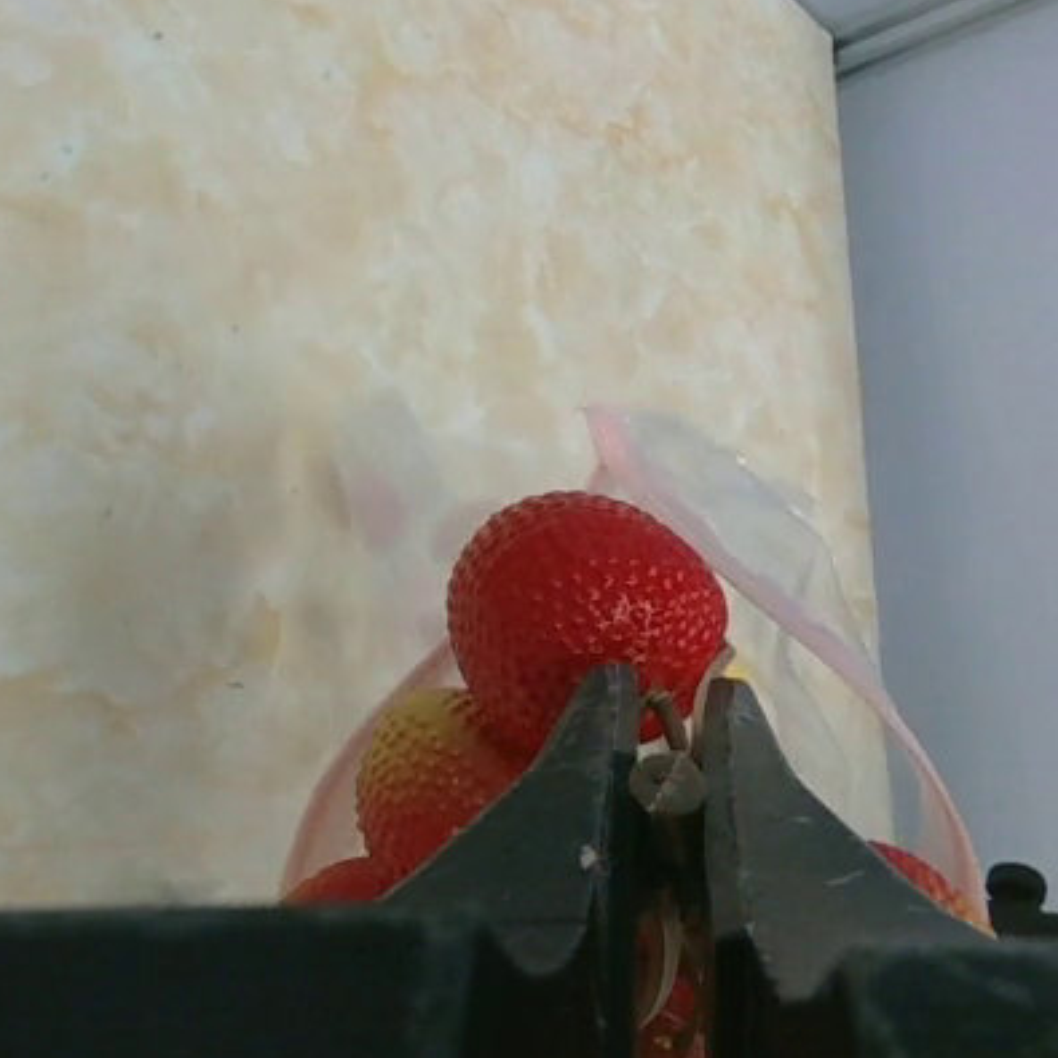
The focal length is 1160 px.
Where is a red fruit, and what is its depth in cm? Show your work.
Location: (582, 590)
Opposite edges: (454, 641), (715, 580)
Size in pixels = √((715 - 454)² + (641 - 580)²) = 268 px
Actual size ≈ 3.7 cm
Distance = focal length × actual size / size in pixels = 1160 × 3.7 / 268 = 16.0 cm
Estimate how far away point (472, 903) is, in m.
0.078
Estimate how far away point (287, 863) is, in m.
0.341
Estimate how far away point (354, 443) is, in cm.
39.5
